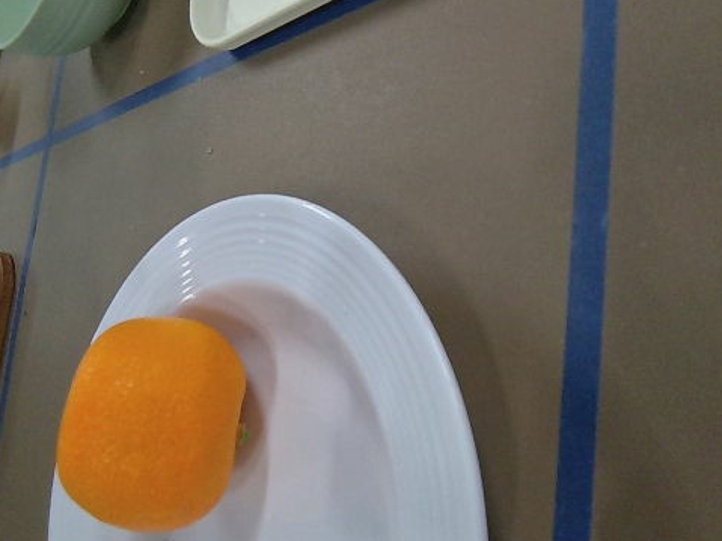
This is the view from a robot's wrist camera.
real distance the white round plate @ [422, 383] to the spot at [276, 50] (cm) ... 19.2
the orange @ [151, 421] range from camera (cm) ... 22.3
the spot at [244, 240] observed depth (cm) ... 24.2
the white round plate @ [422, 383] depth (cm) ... 17.6
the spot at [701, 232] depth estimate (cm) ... 17.2
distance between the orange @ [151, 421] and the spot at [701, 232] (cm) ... 16.9
